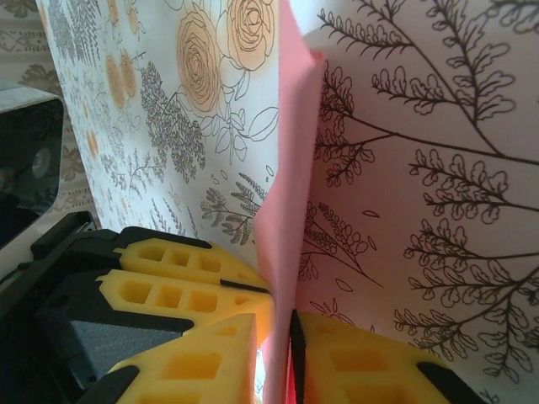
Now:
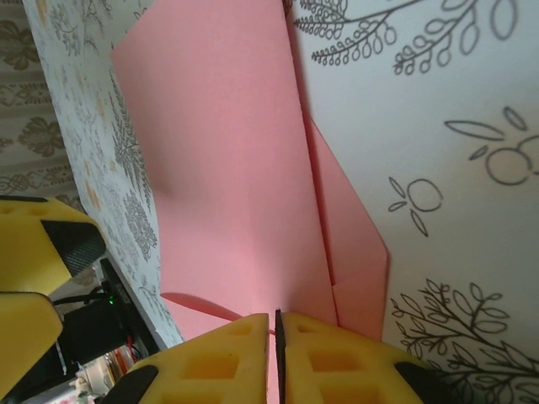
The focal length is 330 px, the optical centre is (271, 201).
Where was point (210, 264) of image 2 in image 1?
hidden
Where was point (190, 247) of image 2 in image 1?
hidden
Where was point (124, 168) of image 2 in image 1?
hidden
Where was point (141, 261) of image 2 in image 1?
hidden
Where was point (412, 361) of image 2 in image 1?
on the gripper
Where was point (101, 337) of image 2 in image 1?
out of view
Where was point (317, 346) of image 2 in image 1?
on the gripper
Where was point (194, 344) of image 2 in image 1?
on the gripper
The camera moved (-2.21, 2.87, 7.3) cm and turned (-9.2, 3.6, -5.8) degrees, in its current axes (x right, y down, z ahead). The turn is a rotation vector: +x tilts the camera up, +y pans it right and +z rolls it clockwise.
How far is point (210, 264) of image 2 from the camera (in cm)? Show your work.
Match in image 1: hidden, so can't triangulate
Estimated depth: about 12.9 cm
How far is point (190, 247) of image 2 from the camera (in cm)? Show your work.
Match in image 1: hidden, so can't triangulate
Estimated depth: about 14.1 cm
